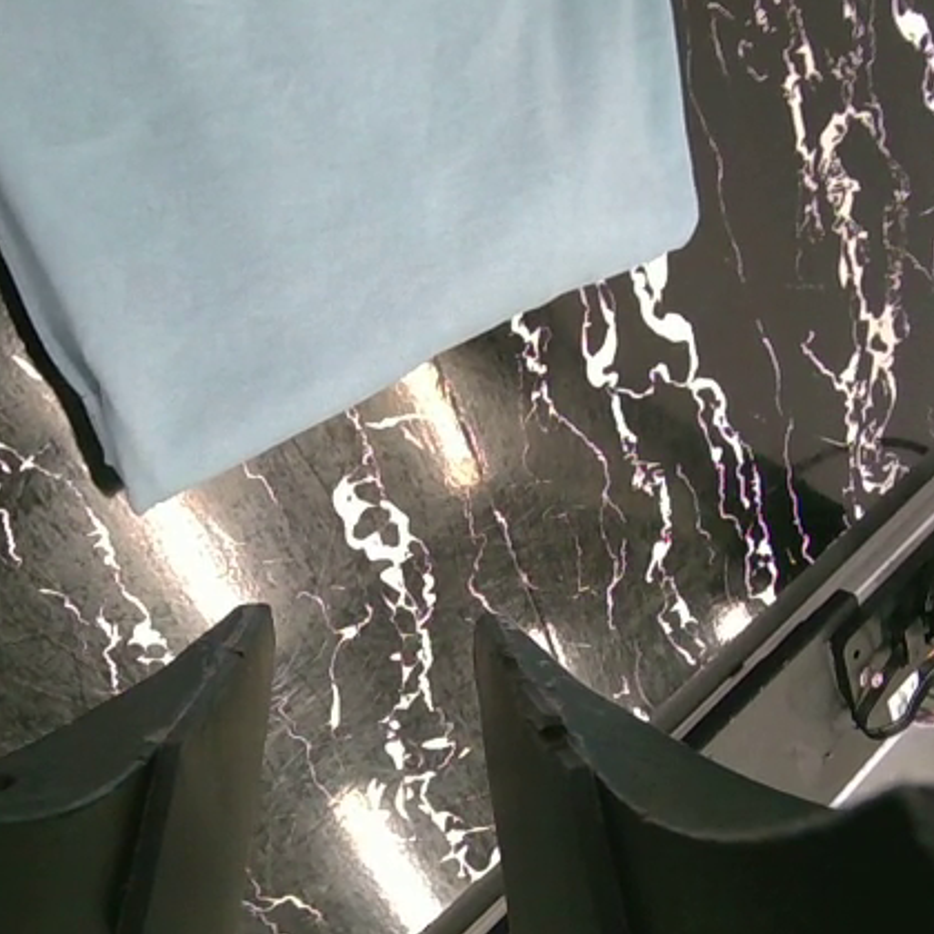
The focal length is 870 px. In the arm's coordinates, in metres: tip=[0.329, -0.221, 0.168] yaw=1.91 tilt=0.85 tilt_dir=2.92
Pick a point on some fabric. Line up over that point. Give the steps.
Fabric: at (259, 190)
Going straight down, the gripper lands at: (141, 507)
Gap right in the picture ≈ 0.034 m
Gap up in the picture ≈ 0.094 m
Picture right, in the arm's axes = (cos(yaw), sin(yaw)) = (cos(1.91), sin(1.91)) = (-0.333, 0.943)
Picture up, in the arm's axes = (-sin(yaw), cos(yaw)) = (-0.943, -0.333)
Move = gap right · picture right + gap up · picture up = 0.034 · (-0.333, 0.943) + 0.094 · (-0.943, -0.333) = (-0.100, 0.001) m
New position = tip + move = (0.329, -0.221) + (-0.100, 0.001) = (0.229, -0.220) m
Distance to move = √((-0.100)² + 0.001²) = 0.100 m
Lined up before moving (within 0.02 m)? 0.100 ≥ 0.02, so no
